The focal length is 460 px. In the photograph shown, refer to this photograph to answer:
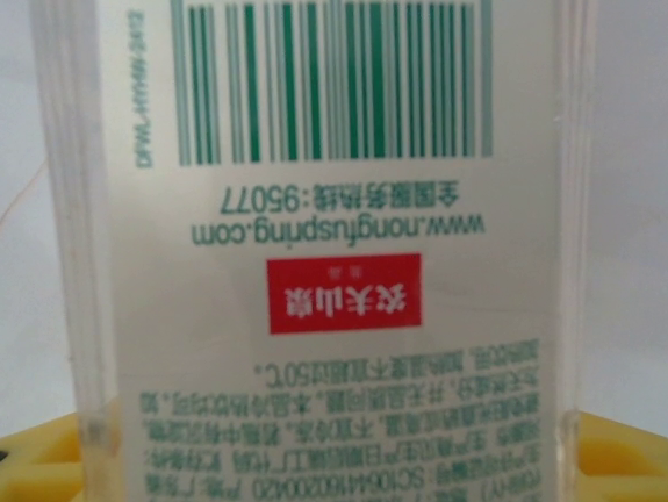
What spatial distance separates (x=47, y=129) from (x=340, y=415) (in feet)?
0.308

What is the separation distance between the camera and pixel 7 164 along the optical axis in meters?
0.101

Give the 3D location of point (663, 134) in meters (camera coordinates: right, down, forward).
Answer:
(0.078, -0.028, 0.106)

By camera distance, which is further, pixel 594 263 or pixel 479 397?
pixel 594 263

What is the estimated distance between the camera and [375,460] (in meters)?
0.047

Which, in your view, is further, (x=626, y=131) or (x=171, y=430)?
(x=626, y=131)

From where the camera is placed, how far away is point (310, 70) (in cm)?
4.4

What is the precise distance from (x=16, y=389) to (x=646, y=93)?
0.163 m

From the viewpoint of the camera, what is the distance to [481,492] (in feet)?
0.158

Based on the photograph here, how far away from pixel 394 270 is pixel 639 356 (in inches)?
3.85

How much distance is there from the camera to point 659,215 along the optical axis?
0.108m

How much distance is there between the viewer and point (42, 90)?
0.099 m

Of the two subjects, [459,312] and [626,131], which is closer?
[459,312]

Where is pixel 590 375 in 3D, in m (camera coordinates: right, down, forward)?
(0.063, 0.031, 0.111)

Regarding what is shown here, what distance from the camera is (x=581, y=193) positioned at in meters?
0.104

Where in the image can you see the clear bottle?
[320,230]

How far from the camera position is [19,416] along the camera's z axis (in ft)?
0.352

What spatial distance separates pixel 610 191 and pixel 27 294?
0.453 feet
